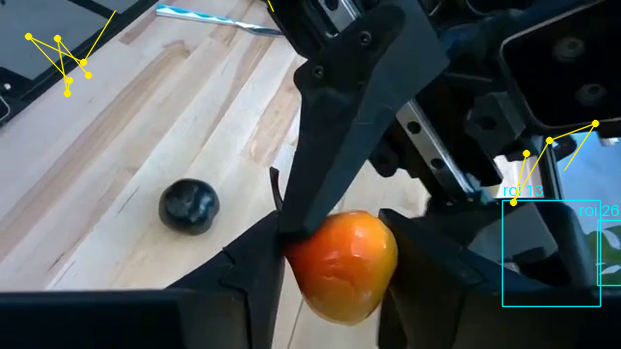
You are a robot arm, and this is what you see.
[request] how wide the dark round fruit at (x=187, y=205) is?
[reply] 5.4 centimeters
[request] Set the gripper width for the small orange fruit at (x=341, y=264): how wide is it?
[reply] 3.0 centimeters
